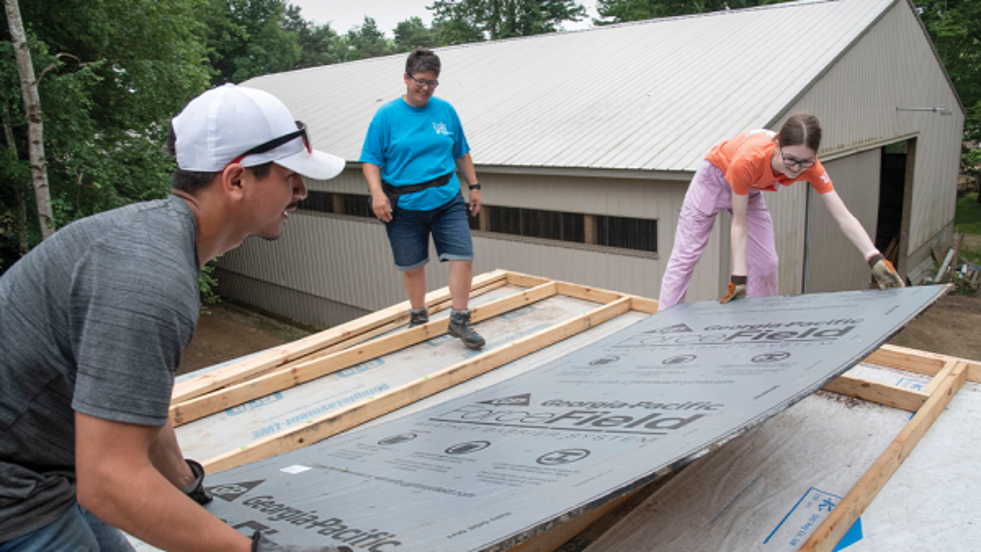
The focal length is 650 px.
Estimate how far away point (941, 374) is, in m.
3.199
